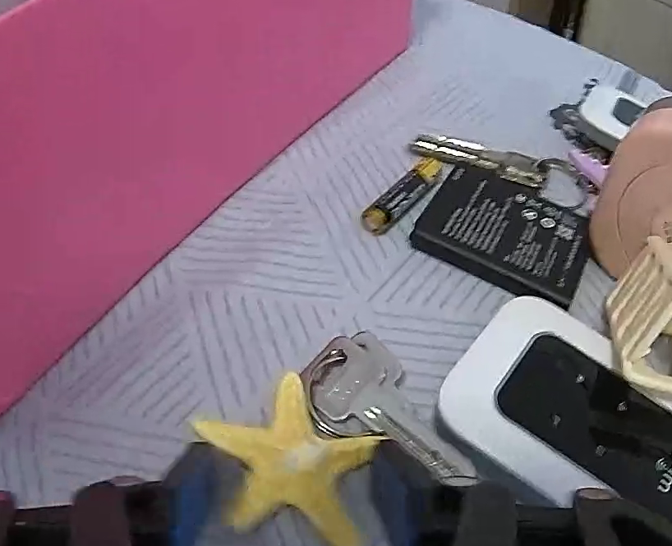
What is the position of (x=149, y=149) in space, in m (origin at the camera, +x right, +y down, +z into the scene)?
(-0.058, -0.039, 0.183)

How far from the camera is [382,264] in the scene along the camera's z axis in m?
0.221

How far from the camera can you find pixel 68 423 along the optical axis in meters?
0.174

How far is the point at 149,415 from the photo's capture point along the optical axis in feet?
0.581

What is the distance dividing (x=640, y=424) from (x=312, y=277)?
0.121 meters

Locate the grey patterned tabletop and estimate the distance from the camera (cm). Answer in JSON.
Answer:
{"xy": [218, 309], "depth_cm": 20.5}

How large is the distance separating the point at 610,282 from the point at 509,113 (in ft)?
0.359

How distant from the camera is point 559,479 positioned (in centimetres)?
15.2

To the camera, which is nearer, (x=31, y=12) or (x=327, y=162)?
(x=31, y=12)

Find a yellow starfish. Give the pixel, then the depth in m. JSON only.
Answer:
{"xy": [292, 474], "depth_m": 0.158}

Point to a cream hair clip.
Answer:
(670, 326)

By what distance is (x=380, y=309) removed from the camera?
20.8 centimetres

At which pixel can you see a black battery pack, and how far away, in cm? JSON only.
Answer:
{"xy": [506, 236], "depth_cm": 22.4}

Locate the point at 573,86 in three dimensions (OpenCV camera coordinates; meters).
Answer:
(0.133, -0.105, 0.314)

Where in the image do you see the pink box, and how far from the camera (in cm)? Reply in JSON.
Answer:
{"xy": [103, 162], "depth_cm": 16.7}

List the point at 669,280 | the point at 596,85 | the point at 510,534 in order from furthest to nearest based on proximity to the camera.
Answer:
the point at 596,85, the point at 669,280, the point at 510,534

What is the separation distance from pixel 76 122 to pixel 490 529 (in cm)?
13.9

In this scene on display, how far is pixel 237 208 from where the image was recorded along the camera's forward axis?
23.8 centimetres

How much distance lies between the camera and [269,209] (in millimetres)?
237

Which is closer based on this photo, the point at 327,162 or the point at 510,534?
the point at 510,534

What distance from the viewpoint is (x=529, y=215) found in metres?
0.230

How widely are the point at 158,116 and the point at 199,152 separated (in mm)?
29
